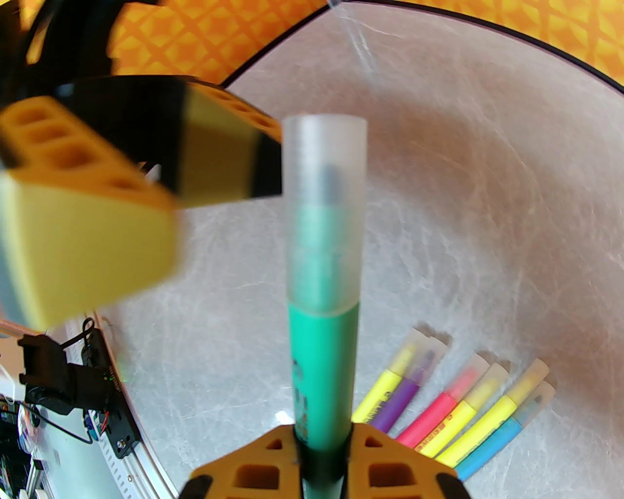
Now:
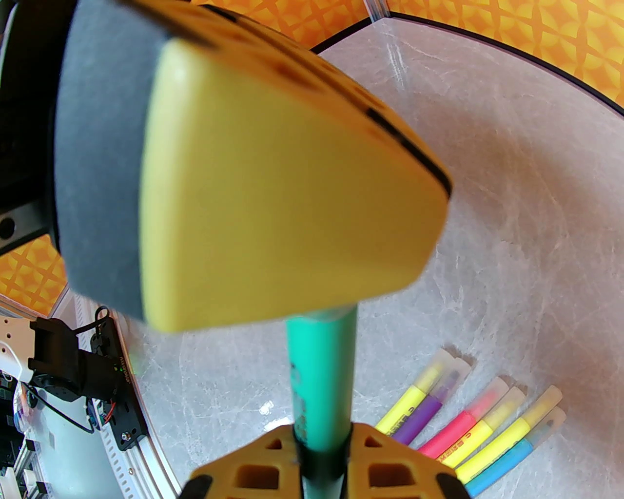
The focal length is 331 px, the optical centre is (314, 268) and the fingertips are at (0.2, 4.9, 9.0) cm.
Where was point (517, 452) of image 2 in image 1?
[505, 432]
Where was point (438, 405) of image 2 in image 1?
[415, 388]
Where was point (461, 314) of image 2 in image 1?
[433, 290]
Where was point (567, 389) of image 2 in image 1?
[554, 362]
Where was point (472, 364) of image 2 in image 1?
[447, 342]
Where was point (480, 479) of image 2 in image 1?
[467, 463]
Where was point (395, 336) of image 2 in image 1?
[366, 319]
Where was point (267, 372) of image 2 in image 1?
[244, 366]
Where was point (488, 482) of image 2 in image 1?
[477, 465]
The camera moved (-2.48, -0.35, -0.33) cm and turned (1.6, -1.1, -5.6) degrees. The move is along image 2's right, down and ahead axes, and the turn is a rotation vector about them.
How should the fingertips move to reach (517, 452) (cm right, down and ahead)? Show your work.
Same point in image 1: (505, 432)
Lens distortion: too large to triangulate
Estimated depth ≈ 17.3 cm
Right of the camera ≈ 14.9 cm
Down from the camera ≈ 13.4 cm
Offset = (right, down, depth) − fingertips = (14.9, 13.4, 17.3) − (0.2, 4.9, 9.0) = (14.7, 8.5, 8.3) cm
Between the fingers? no
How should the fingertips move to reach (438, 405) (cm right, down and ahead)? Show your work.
Same point in image 1: (415, 388)
Lens distortion: too large to triangulate
Estimated depth ≈ 21.6 cm
Right of the camera ≈ 9.2 cm
Down from the camera ≈ 10.2 cm
Offset = (right, down, depth) − fingertips = (9.2, 10.2, 21.6) − (0.2, 4.9, 9.0) = (9.0, 5.3, 12.6) cm
Between the fingers? no
